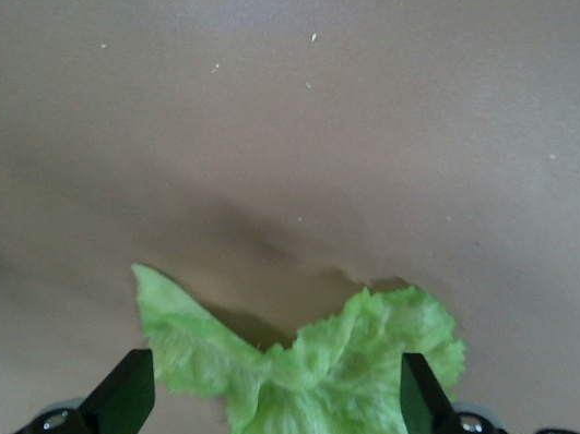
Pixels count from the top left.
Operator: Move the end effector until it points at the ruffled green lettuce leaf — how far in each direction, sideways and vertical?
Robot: About 0.5 in right and 1.5 in down.
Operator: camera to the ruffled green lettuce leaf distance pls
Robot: About 7.9 in from the camera.
